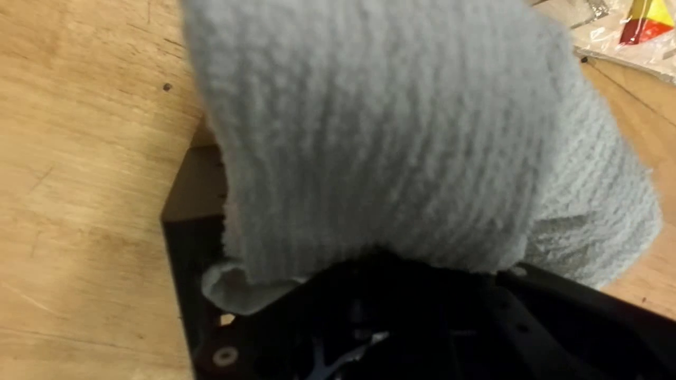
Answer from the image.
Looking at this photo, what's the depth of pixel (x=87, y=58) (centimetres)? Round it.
Close to 20cm.

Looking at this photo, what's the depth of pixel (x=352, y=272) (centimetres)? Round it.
Close to 11cm.

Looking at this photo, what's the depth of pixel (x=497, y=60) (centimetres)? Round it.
Close to 9cm.

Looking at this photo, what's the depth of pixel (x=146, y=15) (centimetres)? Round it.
Close to 20cm.

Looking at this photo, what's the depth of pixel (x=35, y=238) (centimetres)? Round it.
Close to 22cm.

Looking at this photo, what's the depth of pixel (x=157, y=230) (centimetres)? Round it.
Close to 23cm.

